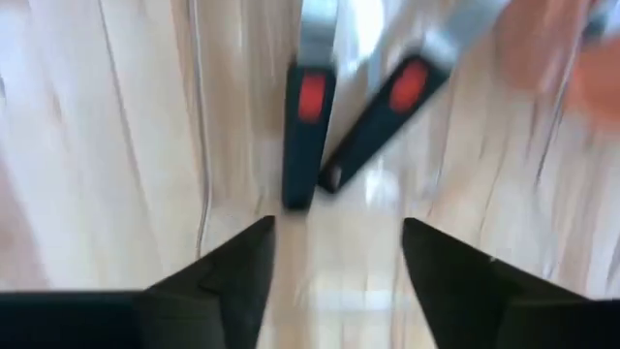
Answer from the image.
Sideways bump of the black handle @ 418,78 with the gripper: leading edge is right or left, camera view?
Right

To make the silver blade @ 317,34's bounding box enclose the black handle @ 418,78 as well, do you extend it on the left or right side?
Right

